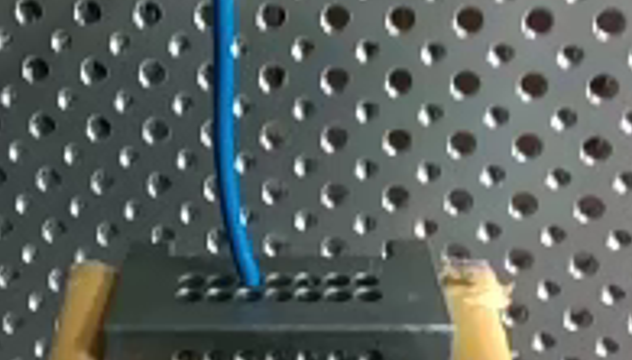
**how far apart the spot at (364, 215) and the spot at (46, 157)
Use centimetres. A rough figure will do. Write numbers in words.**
eleven centimetres

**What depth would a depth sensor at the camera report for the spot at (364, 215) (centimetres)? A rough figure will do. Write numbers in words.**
thirty-two centimetres

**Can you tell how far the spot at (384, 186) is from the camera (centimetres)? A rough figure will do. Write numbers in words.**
thirty-two centimetres

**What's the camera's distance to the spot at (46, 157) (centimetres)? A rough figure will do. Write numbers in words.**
thirty-three centimetres

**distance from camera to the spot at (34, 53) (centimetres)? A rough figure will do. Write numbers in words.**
thirty-one centimetres

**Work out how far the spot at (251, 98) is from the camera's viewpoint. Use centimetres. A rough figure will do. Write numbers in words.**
thirty-one centimetres

